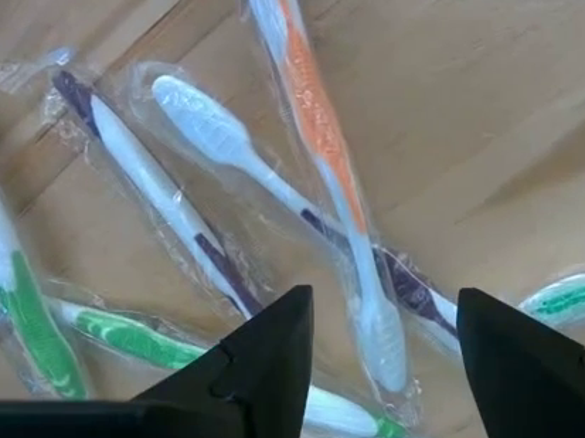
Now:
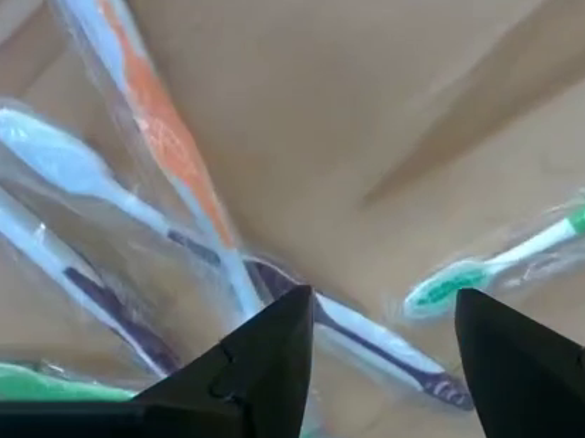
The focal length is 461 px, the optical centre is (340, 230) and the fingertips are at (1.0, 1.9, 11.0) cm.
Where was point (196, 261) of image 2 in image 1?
[324, 243]
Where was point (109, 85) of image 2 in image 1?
[266, 57]
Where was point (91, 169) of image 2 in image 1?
[238, 141]
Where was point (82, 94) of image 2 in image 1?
[241, 65]
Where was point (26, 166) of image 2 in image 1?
[177, 131]
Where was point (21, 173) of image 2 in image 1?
[173, 137]
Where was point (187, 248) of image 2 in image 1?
[317, 229]
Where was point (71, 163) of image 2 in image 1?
[220, 133]
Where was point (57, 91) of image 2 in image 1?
[217, 60]
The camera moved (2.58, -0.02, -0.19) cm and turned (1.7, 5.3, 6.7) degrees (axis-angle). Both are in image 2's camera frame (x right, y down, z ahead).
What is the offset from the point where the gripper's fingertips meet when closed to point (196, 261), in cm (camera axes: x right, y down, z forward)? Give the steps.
Match in image 1: (324, 243)
Lens distortion: small
Corrected for the turn = (324, 243) rotated by (-1.7, -5.3, -6.7) degrees = (284, 261)
Shift in x = 284 − 196 = 88 px
Pixels from centre = 284 − 340 = -56 px
Depth = (focal length × move right − pixels from centre × move ahead) / shift = (461 × 2.58 − (-56) × (-0.19)) / 88 = (1189.38 − 10.64) / 88 = 1178.74 / 88 = 13.4 cm
Right of the camera = (x − centre x) × depth / focal length = (196 − 340) × 13.4 / 461 = -4.2 cm
Down from the camera = (y − centre y) × depth / focal length = (261 − 230) × 13.4 / 461 = 0.9 cm
Offset = (right, down, depth) − fingertips = (-4.2, 0.9, 13.4) − (1.0, 1.9, 11.0) = (-5.2, -1.0, 2.4) cm
Between the fingers? no
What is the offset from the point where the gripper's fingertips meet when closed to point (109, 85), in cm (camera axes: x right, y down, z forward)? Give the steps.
Match in image 1: (266, 57)
Lens distortion: small
Corrected for the turn = (266, 57) rotated by (-1.7, -5.3, -6.7) degrees = (203, 81)
Shift in x = 203 − 109 = 94 px
Pixels from centre = 203 − 340 = -137 px
Depth = (focal length × move right − pixels from centre × move ahead) / shift = (461 × 2.58 − (-137) × (-0.19)) / 94 = (1189.38 − 26.03) / 94 = 1163.35 / 94 = 12.4 cm
Right of the camera = (x − centre x) × depth / focal length = (109 − 340) × 12.4 / 461 = -6.2 cm
Down from the camera = (y − centre y) × depth / focal length = (85 − 230) × 12.4 / 461 = -3.9 cm
Offset = (right, down, depth) − fingertips = (-6.2, -3.9, 12.4) − (1.0, 1.9, 11.0) = (-7.2, -5.8, 1.4) cm
Between the fingers? no
